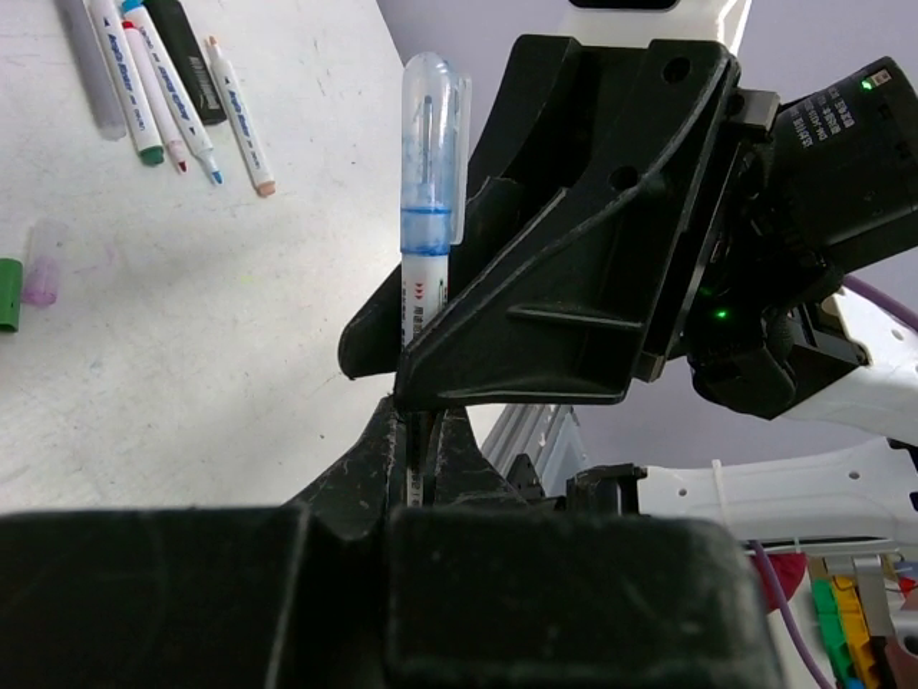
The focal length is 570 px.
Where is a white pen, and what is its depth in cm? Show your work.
Location: (224, 75)
Edges: (210, 38), (268, 194)
Span in pixels = sqrt((268 - 210)^2 + (194 - 38)^2) = 166 px
Actual span: about 11.3 cm
Depth = focal length * actual span / span in pixels = 570 * 11.3 / 166 = 38.8 cm
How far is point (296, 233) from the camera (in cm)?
41.5
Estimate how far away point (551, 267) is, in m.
0.138
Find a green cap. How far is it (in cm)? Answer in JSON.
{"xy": [151, 157], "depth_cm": 31.6}
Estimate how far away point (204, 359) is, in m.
0.321
